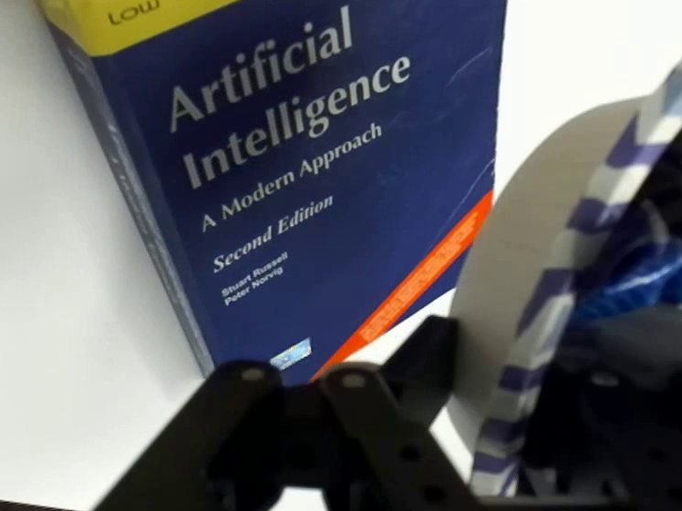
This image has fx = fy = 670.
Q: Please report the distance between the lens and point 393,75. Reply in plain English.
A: The estimated depth of point 393,75 from the camera is 28.6 centimeters.
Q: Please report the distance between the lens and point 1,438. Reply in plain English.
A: The estimated depth of point 1,438 from the camera is 31.2 centimeters.
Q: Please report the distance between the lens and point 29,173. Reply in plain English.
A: The estimated depth of point 29,173 from the camera is 25.5 centimeters.
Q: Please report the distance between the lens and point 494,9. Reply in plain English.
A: The estimated depth of point 494,9 from the camera is 30.1 centimeters.
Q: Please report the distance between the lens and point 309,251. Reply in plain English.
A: The estimated depth of point 309,251 from the camera is 31.2 centimeters.
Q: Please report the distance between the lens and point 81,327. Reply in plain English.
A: The estimated depth of point 81,327 from the camera is 30.8 centimeters.
